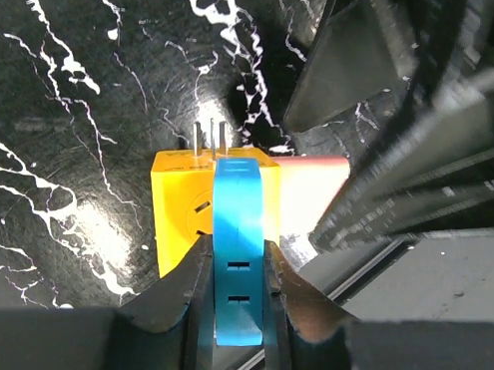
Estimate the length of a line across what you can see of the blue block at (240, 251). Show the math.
True size ≈ 1.5 cm
Edges: (214, 251), (262, 251)
Apparent size = 262 − 214 = 48 px
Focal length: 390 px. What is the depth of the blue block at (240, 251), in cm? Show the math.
Depth = focal length × true size ÷ apparent size = 390 × 1.5 ÷ 48 = 12.2 cm
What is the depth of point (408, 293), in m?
0.296
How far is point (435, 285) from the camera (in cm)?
30.0
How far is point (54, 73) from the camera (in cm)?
22.9
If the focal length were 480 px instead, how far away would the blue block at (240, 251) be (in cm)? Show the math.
Depth = focal length × true size ÷ apparent size = 480 × 1.5 ÷ 48 = 15.0 cm
